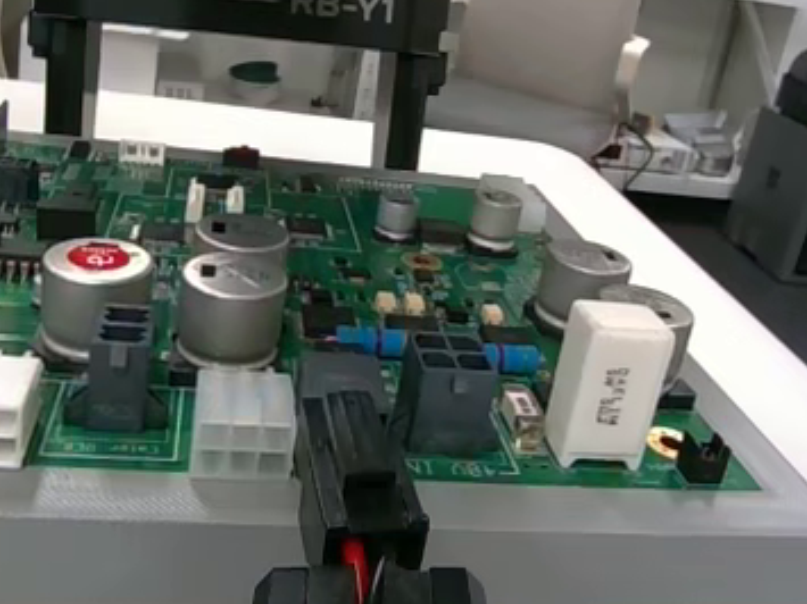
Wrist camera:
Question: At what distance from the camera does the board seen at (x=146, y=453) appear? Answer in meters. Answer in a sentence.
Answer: The estimated depth of the board seen at (x=146, y=453) from the camera is 0.128 meters.

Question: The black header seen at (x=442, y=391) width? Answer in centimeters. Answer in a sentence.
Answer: The span of the black header seen at (x=442, y=391) from edge to edge is 1.6 centimeters.

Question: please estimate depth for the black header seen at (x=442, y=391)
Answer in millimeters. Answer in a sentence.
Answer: Seen from the camera, the black header seen at (x=442, y=391) lies at a depth of 135 millimeters.

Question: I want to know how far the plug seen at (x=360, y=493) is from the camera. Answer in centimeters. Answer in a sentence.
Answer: In this image, the depth of the plug seen at (x=360, y=493) is roughly 10.9 centimeters.

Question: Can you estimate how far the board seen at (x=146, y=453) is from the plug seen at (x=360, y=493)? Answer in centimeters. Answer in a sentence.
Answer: The 3D distance between the plug seen at (x=360, y=493) and the board seen at (x=146, y=453) comes to 3.6 centimeters.

